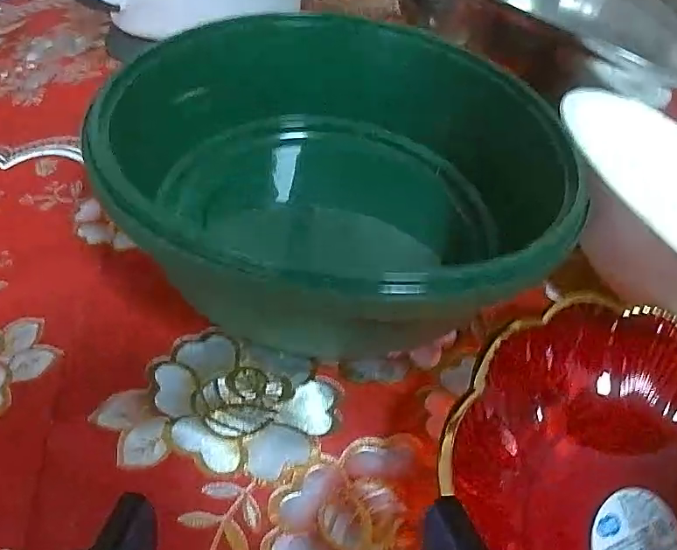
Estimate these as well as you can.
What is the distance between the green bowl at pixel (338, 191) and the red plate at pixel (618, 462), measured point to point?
Roughly 161 millimeters.
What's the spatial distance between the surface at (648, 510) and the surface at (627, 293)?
Around 86 millimeters.
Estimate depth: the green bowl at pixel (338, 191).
241 millimeters, roughly.
